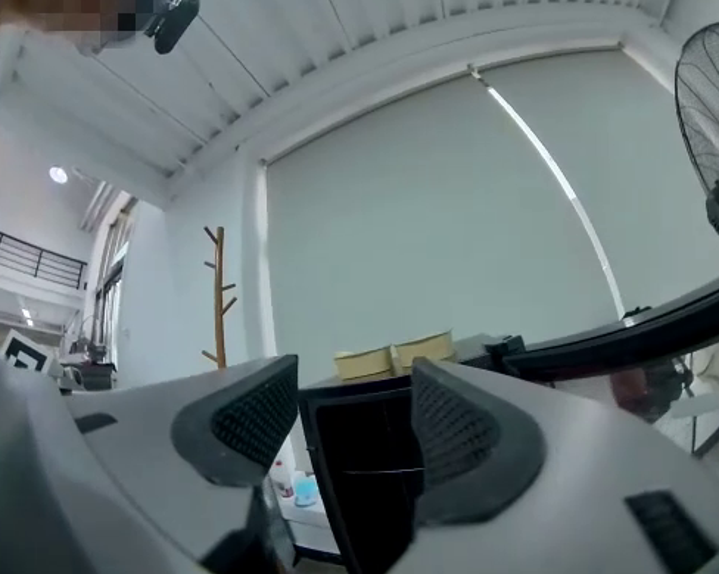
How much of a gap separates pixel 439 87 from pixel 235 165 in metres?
1.586

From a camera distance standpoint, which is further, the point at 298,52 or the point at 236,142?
the point at 236,142

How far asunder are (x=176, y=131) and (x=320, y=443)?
2335mm

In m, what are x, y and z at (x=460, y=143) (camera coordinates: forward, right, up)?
(1.008, 0.566, 0.776)

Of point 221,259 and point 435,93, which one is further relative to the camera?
point 435,93

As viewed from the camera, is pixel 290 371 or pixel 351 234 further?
pixel 351 234

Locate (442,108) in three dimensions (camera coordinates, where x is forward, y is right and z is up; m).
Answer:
(1.062, 0.527, 1.089)

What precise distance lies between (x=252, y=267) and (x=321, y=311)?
1.601 ft

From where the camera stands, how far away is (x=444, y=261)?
989 mm

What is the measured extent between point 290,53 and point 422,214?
1429mm

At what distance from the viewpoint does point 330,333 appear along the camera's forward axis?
1.135 m

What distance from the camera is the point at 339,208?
1216 millimetres

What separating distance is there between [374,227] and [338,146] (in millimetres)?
679

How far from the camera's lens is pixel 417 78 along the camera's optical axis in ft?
3.468

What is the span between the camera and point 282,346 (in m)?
1.224

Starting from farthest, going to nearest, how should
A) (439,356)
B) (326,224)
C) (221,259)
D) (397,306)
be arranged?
(326,224)
(397,306)
(221,259)
(439,356)

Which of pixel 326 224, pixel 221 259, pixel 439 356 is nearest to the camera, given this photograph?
pixel 439 356

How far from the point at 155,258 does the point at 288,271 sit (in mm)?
1568

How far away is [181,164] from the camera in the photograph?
1563 mm

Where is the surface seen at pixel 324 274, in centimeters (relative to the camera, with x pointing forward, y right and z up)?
(119.0, -18.6, 6.6)

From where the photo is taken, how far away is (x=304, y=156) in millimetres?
1383

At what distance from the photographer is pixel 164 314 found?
4.721 ft

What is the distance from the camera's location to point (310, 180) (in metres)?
1.329
